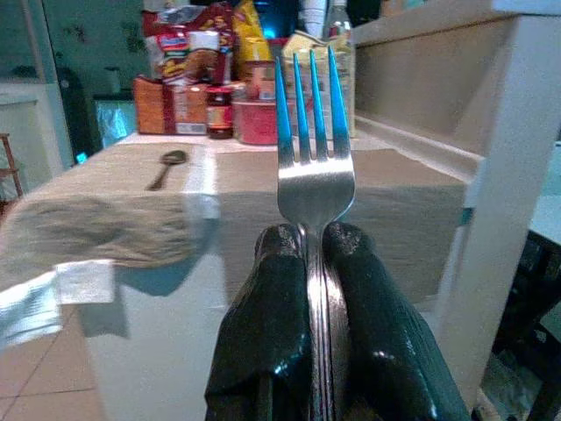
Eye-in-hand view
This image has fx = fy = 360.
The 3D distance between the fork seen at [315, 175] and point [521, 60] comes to 43 centimetres.
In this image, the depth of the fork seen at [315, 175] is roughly 12 centimetres.
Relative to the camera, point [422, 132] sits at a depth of 62 centimetres.
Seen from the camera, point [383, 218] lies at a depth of 47 centimetres.
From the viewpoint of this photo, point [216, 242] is 46 centimetres away.
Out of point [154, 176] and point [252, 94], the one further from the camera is point [252, 94].
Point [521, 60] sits 41 centimetres from the camera.
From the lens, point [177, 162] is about 56 centimetres away.
